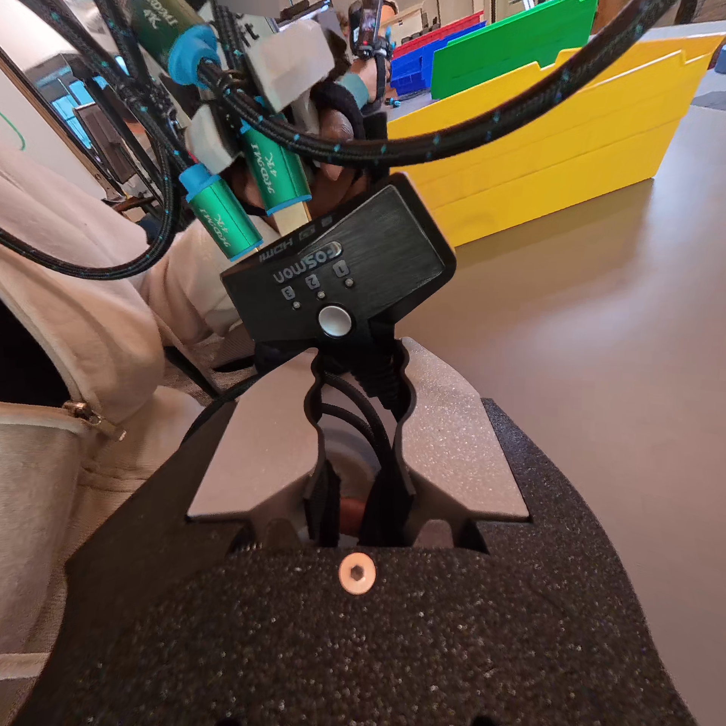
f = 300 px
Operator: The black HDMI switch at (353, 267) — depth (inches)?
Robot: approx. 4.4 in
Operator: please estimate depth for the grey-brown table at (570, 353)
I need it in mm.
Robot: approx. 202 mm
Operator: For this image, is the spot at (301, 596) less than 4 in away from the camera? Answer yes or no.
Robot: yes
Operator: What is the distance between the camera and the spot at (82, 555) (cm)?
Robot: approx. 16.0 cm
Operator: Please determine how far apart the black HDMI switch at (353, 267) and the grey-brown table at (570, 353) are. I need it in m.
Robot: approx. 0.171 m
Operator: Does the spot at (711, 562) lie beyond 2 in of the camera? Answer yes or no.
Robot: yes
